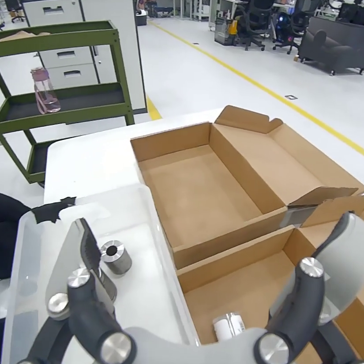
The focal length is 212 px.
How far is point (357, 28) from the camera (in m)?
2.226
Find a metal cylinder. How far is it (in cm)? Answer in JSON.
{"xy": [116, 256], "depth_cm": 32.0}
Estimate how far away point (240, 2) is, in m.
3.034
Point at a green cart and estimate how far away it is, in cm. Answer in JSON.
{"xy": [62, 38], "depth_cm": 78.5}
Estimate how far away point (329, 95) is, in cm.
221.8
